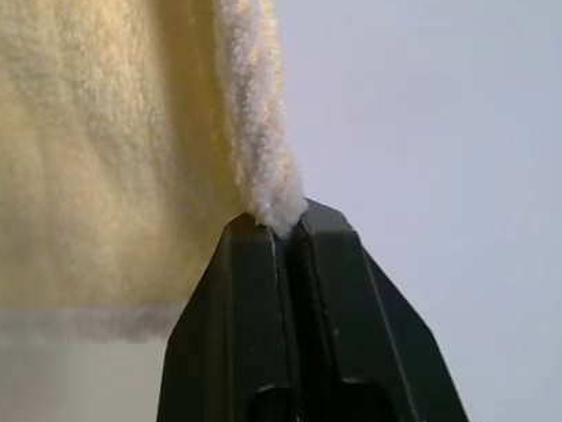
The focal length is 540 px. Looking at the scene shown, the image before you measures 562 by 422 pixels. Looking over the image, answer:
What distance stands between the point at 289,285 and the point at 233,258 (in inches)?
0.46

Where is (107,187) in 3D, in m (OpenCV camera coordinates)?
(-0.035, -0.005, 0.107)

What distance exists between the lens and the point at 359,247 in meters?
0.079

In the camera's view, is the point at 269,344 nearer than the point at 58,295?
Yes

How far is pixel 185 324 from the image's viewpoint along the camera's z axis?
2.76 inches

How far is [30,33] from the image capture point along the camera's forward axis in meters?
0.097

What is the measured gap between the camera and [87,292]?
11.3 cm

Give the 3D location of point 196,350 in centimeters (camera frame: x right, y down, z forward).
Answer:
(-1.0, 1.7, 6.6)

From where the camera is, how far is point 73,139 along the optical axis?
10.4cm

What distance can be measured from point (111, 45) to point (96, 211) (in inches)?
1.32

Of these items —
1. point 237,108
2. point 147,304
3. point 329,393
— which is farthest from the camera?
point 147,304

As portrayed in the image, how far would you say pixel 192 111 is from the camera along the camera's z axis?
102 mm

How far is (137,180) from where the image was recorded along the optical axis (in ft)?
0.350

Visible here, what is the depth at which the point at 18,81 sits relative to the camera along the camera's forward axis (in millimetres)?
101

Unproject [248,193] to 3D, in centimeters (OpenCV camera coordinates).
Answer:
(-0.5, -0.3, 8.4)

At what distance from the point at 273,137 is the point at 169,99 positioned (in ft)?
0.096

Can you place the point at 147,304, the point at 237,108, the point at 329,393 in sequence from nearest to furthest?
the point at 329,393
the point at 237,108
the point at 147,304

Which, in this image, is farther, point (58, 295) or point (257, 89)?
point (58, 295)

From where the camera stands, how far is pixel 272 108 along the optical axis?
8.5 centimetres

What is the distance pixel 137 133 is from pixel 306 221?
4.2cm

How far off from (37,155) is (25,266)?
0.081ft

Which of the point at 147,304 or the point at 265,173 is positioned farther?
the point at 147,304

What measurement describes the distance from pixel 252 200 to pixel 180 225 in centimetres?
2.9
